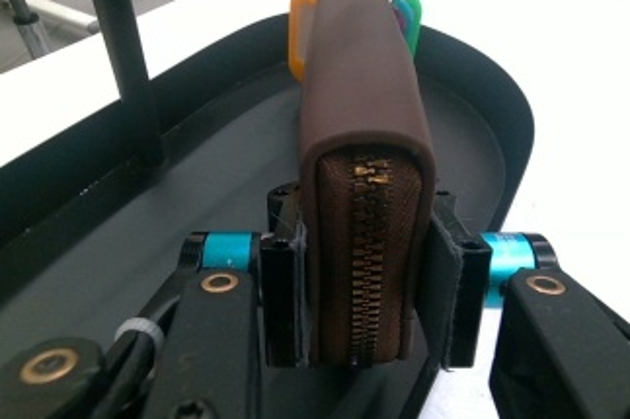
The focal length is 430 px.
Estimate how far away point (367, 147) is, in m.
0.077
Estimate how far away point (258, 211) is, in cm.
18.0
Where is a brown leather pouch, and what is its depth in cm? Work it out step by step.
Position in the image: (367, 160)
Edges: (301, 173), (433, 173)
Size in pixels = 433 − 301 = 132 px
True size ≈ 2.5 cm
Distance from the camera = focal length × true size / size in pixels = 430 × 2.5 / 132 = 8.1 cm
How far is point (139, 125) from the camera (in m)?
0.173
